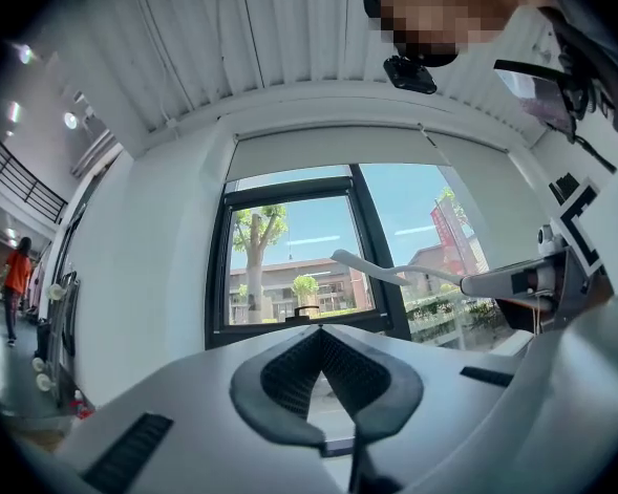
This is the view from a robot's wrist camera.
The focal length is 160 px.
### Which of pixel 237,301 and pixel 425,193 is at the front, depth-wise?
pixel 237,301

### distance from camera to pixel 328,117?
about 116.4 cm

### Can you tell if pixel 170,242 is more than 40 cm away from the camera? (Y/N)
Y

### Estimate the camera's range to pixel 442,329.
about 63.4 cm

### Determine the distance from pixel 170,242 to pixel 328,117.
about 147.6 cm

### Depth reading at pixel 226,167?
about 108.4 cm

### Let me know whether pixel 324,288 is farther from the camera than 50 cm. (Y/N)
Y

